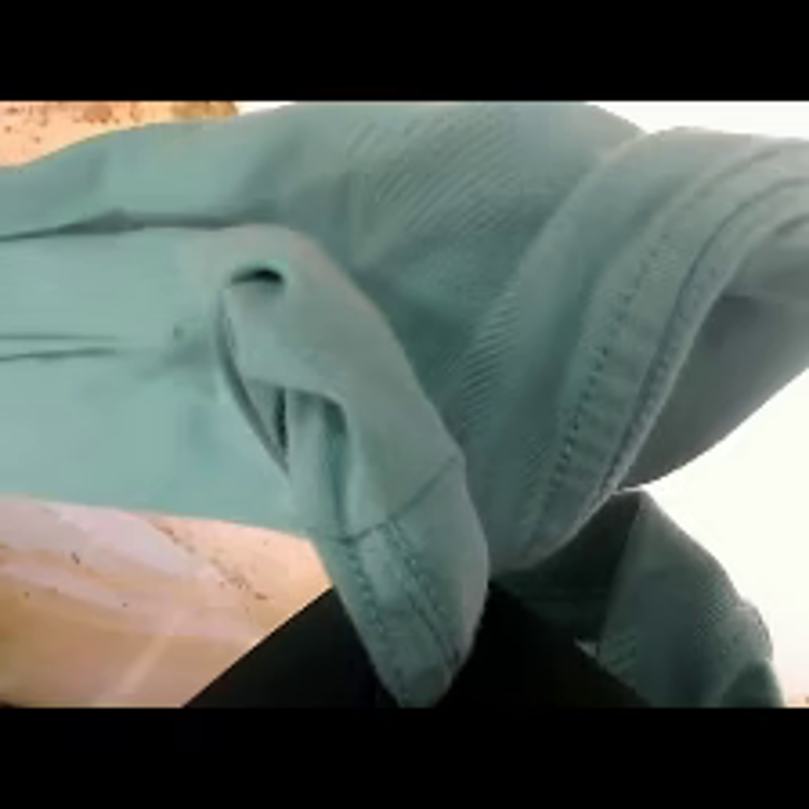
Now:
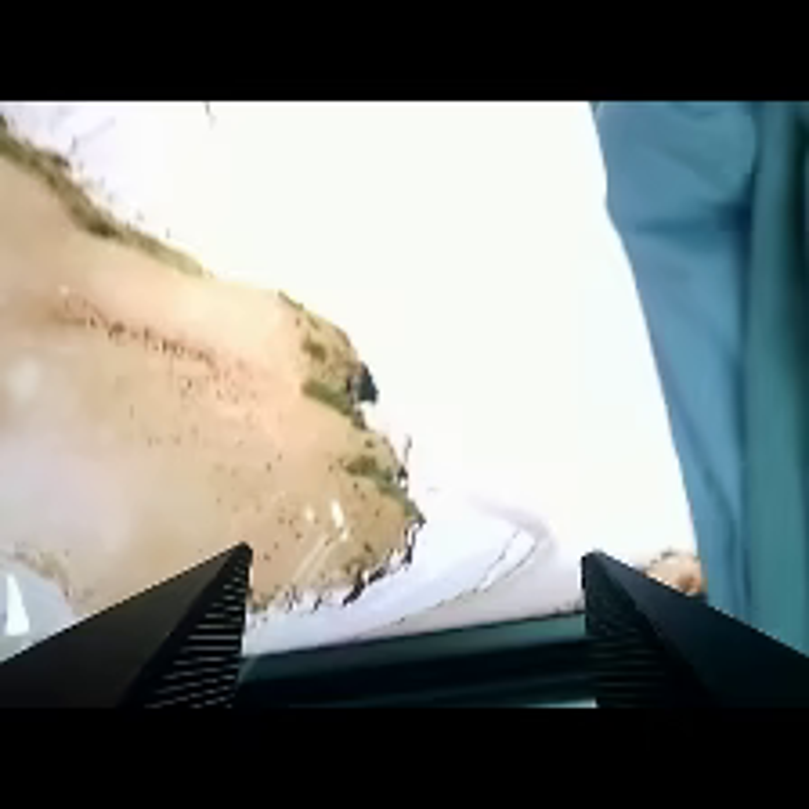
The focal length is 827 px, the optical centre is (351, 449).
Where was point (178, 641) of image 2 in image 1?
on the gripper
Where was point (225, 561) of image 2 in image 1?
on the gripper
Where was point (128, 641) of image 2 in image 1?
on the gripper
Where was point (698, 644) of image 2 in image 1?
on the gripper
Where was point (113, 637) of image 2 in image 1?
on the gripper
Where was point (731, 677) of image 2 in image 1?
on the gripper
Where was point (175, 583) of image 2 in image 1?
on the gripper
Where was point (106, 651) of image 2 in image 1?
on the gripper
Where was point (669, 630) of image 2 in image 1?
on the gripper
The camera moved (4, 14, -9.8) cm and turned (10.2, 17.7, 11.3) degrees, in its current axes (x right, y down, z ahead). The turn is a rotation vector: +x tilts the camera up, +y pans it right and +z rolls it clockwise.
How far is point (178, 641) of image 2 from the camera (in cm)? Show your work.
Match in image 1: it moves with the camera, so can't triangulate
Depth ~ 12.8 cm
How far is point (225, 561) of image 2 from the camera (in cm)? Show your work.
Match in image 1: it moves with the camera, so can't triangulate
Depth ~ 15.4 cm
